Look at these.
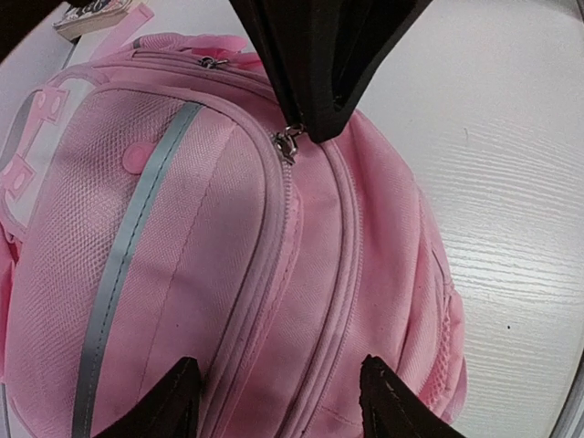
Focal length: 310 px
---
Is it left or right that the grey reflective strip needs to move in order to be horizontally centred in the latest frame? Right
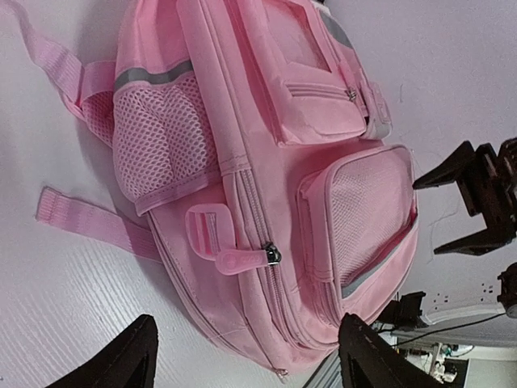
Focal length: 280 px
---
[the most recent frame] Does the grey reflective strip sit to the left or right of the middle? Left
